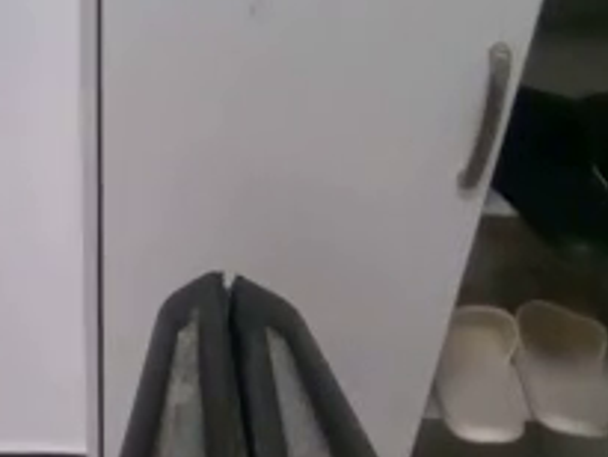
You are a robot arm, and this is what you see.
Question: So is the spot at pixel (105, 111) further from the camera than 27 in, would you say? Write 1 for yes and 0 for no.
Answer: 0

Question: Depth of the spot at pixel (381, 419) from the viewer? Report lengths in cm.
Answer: 68.9

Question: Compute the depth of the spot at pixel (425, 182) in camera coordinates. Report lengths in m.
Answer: 0.587

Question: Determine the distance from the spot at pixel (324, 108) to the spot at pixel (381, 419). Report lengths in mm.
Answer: 246

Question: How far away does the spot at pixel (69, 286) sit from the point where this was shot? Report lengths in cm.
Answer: 89.0

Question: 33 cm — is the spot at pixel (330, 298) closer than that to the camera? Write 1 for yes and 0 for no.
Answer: 0

